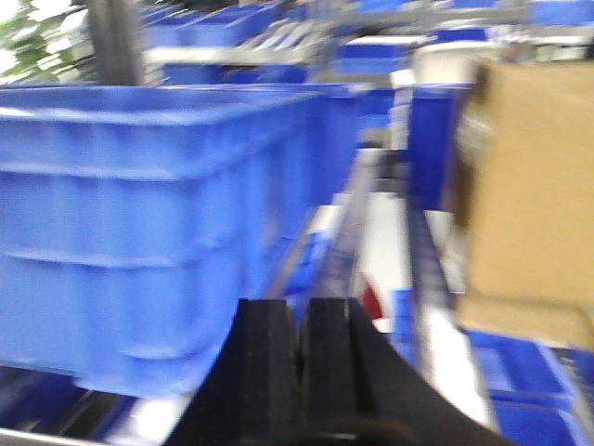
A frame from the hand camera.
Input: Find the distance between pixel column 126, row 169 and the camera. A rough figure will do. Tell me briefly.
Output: That's 22 centimeters.
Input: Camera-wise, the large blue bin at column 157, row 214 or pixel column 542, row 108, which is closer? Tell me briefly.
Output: The large blue bin at column 157, row 214 is nearer.
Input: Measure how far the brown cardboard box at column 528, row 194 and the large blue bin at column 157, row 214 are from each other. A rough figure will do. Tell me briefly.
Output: Roughly 22 centimeters.
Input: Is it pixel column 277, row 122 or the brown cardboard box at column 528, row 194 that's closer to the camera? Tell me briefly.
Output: The brown cardboard box at column 528, row 194 is the nearer one.
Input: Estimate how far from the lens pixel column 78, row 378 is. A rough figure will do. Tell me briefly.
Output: Somewhere near 26 centimeters.
